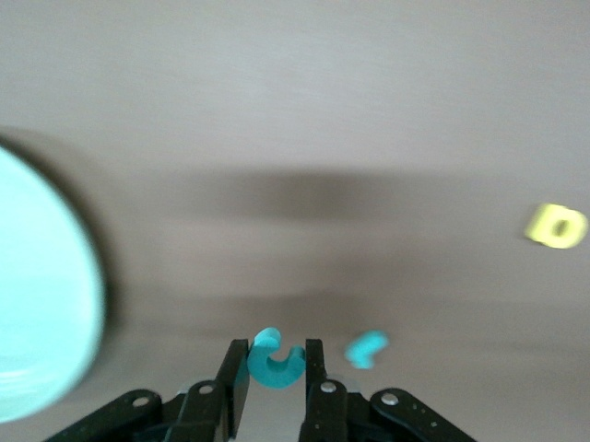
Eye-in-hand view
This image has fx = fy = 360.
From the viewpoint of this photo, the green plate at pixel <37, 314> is 24cm away.
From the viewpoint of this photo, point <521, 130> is 20cm away.
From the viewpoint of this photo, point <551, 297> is 23cm away.
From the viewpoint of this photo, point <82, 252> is 21cm away.
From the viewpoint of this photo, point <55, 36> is 20cm away.
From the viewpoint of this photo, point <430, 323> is 24cm away.
